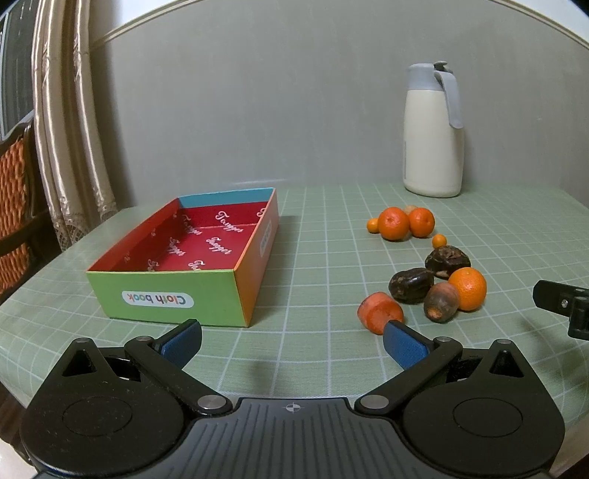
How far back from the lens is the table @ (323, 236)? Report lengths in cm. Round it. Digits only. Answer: 39
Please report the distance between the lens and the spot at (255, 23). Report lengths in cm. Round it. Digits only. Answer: 51
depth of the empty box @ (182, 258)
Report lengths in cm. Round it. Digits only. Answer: 36
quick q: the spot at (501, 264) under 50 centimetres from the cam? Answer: Yes
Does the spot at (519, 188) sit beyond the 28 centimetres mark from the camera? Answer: Yes
